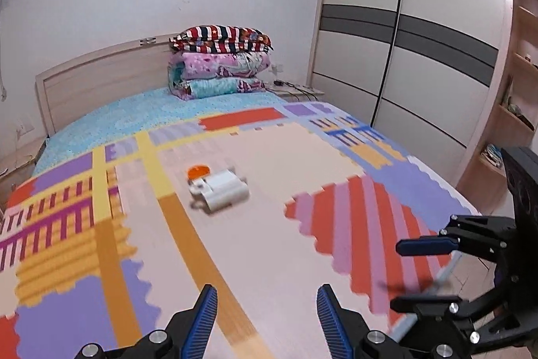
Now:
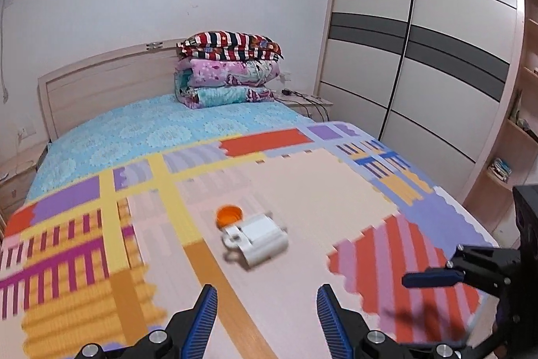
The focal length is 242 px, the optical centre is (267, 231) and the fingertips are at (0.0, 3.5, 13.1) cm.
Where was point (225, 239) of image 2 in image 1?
[190, 188]
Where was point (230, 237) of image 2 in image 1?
[194, 186]
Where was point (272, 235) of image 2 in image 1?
[231, 183]
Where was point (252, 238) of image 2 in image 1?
[214, 186]
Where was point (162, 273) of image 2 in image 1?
[137, 219]
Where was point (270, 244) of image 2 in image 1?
[230, 191]
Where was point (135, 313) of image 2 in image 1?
[111, 251]
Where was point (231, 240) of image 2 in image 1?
[195, 188]
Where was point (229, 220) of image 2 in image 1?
[197, 175]
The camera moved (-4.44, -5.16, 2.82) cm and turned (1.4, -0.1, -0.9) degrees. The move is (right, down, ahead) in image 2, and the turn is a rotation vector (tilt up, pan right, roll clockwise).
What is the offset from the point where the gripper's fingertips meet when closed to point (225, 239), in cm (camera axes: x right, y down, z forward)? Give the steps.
In image 1: (190, 188)
Lens distortion: small
With the camera's turn undone = (190, 188) rotated by (-1.4, 0.1, 0.9) degrees = (191, 193)
Parallax in y = 193 − 239 = -46 px
Pixels from centre = 193 − 231 = -38 px
Depth = (focal length × move down − pixels from centre × move ahead) ÷ parallax = (242 × (-5.16) − (-38) × 2.82) ÷ (-46) = (-1248.72 − (-107.16)) ÷ (-46) = -1141.56 ÷ (-46) = 24.8 cm
Right of the camera = (x − centre x) × depth ÷ focal length = (225 − 267) × 24.8 ÷ 242 = -4.3 cm
Down from the camera = (y − centre y) × depth ÷ focal length = (239 − 231) × 24.8 ÷ 242 = 0.8 cm
Offset = (right, down, depth) − fingertips = (-4.3, 0.8, 24.8) − (0.0, 3.5, 13.1) = (-4.3, -2.7, 11.7) cm
Between the fingers? no
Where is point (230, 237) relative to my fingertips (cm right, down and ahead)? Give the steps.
In image 1: (194, 186)
Lens distortion: small
With the camera's turn undone = (194, 186) rotated by (-1.4, 0.1, 0.9) degrees = (195, 191)
Parallax in y = 191 − 237 = -46 px
Pixels from centre = 191 − 231 = -40 px
Depth = (focal length × move down − pixels from centre × move ahead) ÷ parallax = (242 × (-5.16) − (-40) × 2.82) ÷ (-46) = (-1248.72 − (-112.8)) ÷ (-46) = -1135.92 ÷ (-46) = 24.7 cm
Right of the camera = (x − centre x) × depth ÷ focal length = (230 − 267) × 24.7 ÷ 242 = -3.8 cm
Down from the camera = (y − centre y) × depth ÷ focal length = (237 − 231) × 24.7 ÷ 242 = 0.6 cm
Offset = (right, down, depth) − fingertips = (-3.8, 0.6, 24.7) − (0.0, 3.5, 13.1) = (-3.8, -2.9, 11.6) cm
Between the fingers? no
